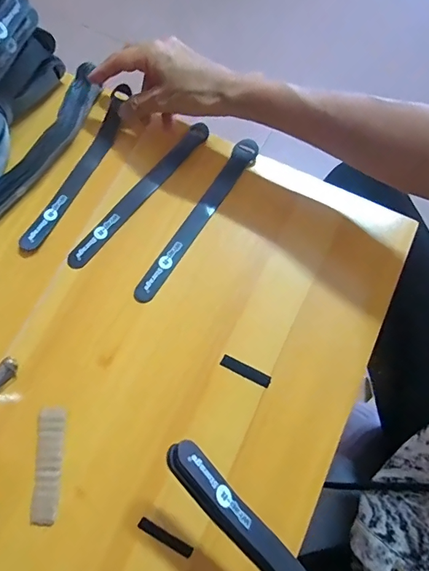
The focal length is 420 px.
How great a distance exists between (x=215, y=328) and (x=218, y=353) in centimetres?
2.4

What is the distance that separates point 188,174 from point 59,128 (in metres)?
0.145

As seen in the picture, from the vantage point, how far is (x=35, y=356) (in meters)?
0.380

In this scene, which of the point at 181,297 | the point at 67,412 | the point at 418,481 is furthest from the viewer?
the point at 181,297

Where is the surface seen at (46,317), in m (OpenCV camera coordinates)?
(-0.155, 0.029, 0.391)

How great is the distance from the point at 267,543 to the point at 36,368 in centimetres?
23.4

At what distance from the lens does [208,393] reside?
39.1cm

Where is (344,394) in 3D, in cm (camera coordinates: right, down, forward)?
(11.8, 9.8, 38.7)

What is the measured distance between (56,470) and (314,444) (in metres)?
0.221

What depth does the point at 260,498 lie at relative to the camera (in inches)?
14.30

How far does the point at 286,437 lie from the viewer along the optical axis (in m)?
0.380

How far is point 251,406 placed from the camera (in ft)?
1.272

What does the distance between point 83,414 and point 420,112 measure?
14.16 inches

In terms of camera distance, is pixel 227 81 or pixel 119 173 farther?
pixel 119 173

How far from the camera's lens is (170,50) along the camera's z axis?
360 mm

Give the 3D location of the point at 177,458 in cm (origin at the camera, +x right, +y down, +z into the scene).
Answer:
(-2.4, 11.0, 27.5)

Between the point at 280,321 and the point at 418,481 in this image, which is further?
the point at 280,321

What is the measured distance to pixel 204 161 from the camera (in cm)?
44.0

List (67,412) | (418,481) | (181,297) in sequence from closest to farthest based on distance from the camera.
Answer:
(418,481)
(67,412)
(181,297)

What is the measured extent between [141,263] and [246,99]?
177 millimetres

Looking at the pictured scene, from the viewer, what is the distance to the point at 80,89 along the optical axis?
429 millimetres

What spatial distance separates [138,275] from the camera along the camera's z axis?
1.313ft

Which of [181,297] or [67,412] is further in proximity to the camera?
[181,297]
